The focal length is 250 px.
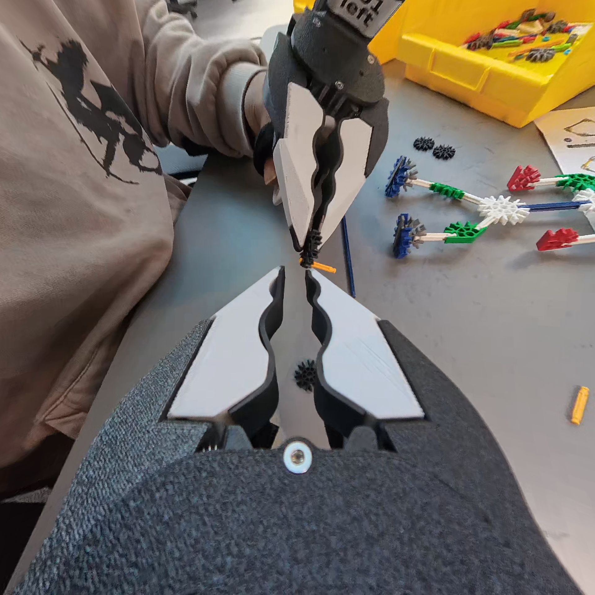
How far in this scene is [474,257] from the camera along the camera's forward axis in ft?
0.722

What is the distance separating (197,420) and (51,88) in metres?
0.295

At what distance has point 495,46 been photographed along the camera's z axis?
371 millimetres

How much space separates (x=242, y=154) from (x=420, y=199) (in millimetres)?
222

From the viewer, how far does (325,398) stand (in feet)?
0.235

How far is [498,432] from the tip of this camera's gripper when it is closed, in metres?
0.163

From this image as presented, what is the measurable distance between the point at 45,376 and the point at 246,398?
0.243 metres

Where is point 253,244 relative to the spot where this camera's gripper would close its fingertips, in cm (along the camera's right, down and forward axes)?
(-4.6, -4.1, 10.8)

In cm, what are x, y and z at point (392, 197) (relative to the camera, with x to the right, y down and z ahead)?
(10.1, -10.6, 26.5)

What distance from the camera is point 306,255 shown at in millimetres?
152

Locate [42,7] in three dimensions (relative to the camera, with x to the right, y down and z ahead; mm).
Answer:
(-202, -229, 198)

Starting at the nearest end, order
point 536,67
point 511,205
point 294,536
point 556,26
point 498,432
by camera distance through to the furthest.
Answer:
point 294,536 < point 498,432 < point 511,205 < point 536,67 < point 556,26

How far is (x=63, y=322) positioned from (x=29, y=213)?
83mm

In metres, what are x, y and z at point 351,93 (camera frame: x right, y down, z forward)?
(0.036, -0.137, 0.167)

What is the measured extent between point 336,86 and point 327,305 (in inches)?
6.05

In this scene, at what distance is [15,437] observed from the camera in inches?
8.21

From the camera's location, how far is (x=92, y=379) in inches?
8.38

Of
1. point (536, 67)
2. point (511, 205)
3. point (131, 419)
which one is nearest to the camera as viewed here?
point (131, 419)

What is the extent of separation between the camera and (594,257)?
8.11 inches

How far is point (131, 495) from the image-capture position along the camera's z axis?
0.153 ft

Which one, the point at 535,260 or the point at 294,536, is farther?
the point at 535,260

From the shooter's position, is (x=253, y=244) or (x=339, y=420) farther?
(x=253, y=244)

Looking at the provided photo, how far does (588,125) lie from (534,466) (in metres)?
0.364

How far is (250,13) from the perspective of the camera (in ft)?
8.775

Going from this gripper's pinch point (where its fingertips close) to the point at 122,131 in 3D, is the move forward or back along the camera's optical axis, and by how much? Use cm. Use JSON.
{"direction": "forward", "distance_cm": 10.2}

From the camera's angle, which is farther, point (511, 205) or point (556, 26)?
point (556, 26)

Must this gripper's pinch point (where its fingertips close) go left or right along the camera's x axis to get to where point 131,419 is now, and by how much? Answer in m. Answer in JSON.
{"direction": "left", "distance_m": 0.041}
